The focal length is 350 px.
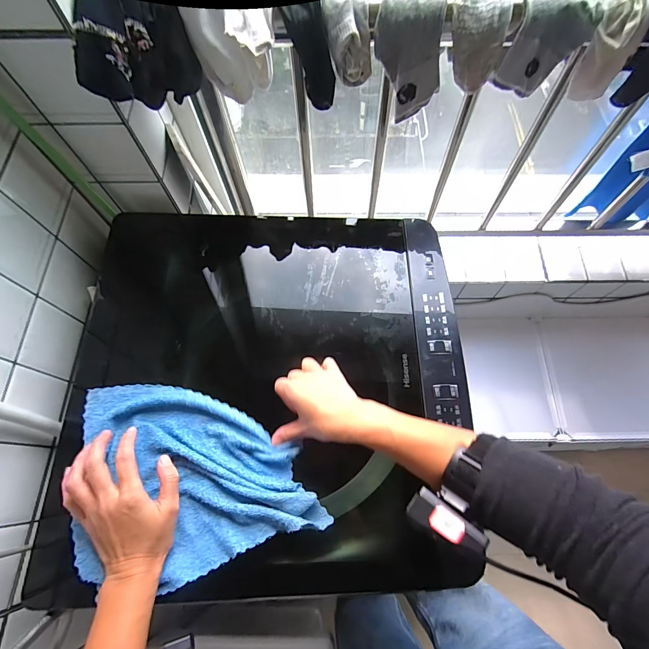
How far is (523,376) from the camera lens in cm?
92.2

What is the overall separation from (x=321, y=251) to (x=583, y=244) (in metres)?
0.653

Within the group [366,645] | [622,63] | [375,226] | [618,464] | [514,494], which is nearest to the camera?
[514,494]

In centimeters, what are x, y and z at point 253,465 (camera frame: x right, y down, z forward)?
(-8.9, 18.0, 43.0)

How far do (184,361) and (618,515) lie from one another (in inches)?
28.10

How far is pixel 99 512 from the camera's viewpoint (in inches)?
14.06

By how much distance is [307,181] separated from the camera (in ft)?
2.196

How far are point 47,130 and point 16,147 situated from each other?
43mm

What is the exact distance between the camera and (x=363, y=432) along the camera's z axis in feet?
1.159

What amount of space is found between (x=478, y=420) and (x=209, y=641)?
943mm

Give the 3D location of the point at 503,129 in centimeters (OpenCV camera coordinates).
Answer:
(36.8, -39.5, 71.7)

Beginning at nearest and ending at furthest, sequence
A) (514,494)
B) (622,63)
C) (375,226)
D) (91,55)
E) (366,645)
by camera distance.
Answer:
(514,494) < (91,55) < (622,63) < (366,645) < (375,226)

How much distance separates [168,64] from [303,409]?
1.440ft

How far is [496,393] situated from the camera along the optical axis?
3.092ft

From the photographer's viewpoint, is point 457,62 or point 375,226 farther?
point 375,226

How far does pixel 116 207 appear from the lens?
608 mm

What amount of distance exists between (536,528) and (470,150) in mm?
786

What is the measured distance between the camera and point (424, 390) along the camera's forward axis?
18.83 inches

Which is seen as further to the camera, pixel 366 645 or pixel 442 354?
pixel 366 645

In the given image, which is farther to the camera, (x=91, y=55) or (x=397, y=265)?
(x=397, y=265)

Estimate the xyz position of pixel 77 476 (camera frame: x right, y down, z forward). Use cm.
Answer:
(-26.0, 16.2, 36.6)

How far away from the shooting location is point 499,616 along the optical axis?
0.547 meters

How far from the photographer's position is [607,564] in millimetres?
222
